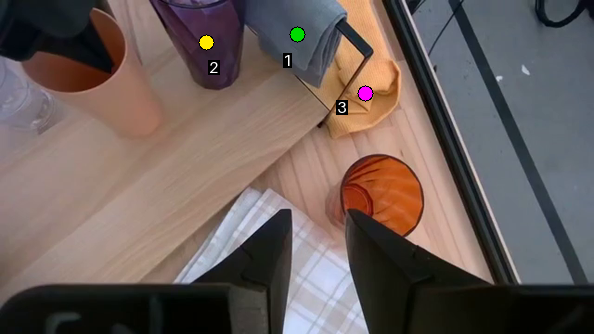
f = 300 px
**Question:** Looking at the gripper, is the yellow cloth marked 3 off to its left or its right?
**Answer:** Right for the yellow cloth marked 3.

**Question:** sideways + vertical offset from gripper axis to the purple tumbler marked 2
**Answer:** 9.0 cm left and 6.8 cm up, then it's aligned.

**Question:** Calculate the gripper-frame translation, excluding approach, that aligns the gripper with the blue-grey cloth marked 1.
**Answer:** You'd go 0.9 cm left and 7.5 cm up.

